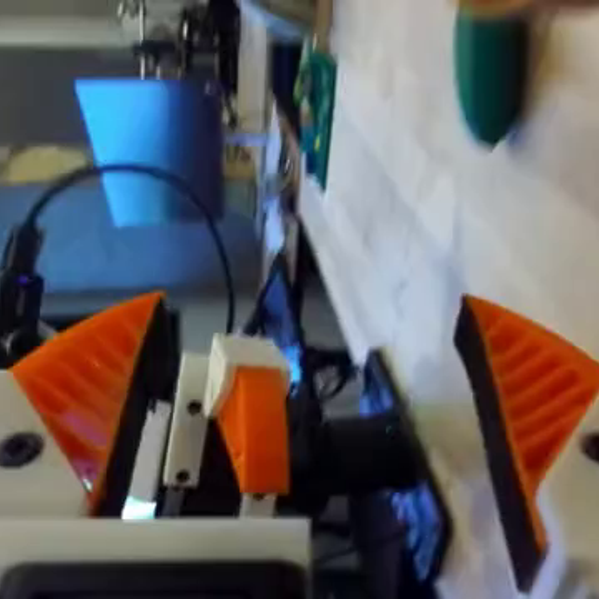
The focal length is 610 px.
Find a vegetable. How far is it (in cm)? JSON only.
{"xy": [491, 75], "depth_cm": 31.6}
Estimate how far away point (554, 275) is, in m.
0.31
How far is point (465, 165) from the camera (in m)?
0.40
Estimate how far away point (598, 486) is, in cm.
14.2
